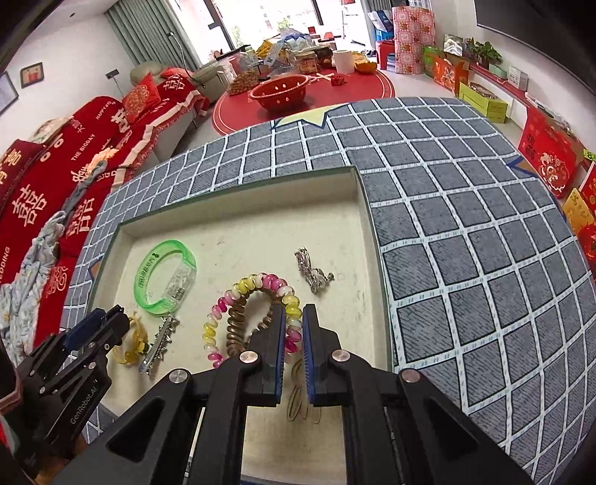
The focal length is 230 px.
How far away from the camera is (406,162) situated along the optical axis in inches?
7.73

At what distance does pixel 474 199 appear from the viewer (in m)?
0.15

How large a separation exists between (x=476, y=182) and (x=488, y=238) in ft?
0.22

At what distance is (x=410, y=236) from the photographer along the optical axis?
0.16m

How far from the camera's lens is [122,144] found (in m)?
1.06

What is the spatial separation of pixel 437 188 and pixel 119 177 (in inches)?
48.37

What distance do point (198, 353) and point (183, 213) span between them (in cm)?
13.7

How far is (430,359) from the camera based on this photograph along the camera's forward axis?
11.2 cm

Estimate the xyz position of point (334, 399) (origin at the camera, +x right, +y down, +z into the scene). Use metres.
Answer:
(0.015, 0.049, 0.066)

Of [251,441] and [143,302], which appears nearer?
[251,441]

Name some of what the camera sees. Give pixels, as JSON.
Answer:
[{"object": "brown coil hair tie", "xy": [238, 328]}, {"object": "small silver chain", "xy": [311, 271]}]

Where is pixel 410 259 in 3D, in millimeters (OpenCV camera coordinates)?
(85, 3, 149)

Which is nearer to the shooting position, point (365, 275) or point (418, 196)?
point (365, 275)

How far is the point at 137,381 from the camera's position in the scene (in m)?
0.15

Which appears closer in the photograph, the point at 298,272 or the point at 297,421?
the point at 297,421

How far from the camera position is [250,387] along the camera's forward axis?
0.07m

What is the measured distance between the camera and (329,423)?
110 mm

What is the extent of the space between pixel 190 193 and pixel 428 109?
35.2cm
